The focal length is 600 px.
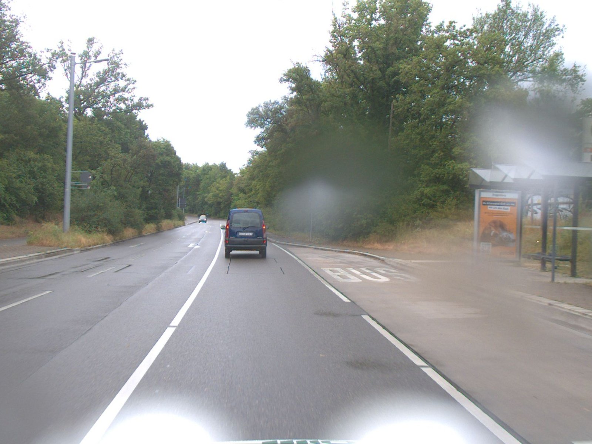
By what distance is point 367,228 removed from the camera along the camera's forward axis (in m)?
32.1

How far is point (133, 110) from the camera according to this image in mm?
76516

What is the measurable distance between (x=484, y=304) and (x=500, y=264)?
7350 mm

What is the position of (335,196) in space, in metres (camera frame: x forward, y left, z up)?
(33.66, -2.19, 1.36)

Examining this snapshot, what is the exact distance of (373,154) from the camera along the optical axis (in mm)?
33829

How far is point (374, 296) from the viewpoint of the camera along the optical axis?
11839 millimetres

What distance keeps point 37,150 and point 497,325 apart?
45502mm

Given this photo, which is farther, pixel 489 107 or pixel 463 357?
pixel 489 107

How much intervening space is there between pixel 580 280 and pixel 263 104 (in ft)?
99.3

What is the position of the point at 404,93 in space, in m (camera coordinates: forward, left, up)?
(35.10, -6.36, 7.17)

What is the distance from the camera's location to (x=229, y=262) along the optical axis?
21.3m

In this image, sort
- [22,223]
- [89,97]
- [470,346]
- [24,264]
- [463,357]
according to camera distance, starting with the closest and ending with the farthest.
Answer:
[463,357], [470,346], [24,264], [22,223], [89,97]

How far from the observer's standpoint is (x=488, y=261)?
19619 mm

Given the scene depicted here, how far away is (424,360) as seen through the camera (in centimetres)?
663

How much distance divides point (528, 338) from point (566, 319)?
1996mm

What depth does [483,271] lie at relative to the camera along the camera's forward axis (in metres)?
16.0

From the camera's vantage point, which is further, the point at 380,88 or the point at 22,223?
the point at 22,223

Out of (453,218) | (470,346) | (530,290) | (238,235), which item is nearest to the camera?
(470,346)

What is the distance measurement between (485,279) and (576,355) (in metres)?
7.00

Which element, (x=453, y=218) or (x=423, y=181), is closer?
(x=453, y=218)

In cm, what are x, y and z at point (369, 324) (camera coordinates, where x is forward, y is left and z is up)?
(879, -107, -142)

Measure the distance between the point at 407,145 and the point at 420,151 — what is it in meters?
5.43

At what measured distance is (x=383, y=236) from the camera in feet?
102
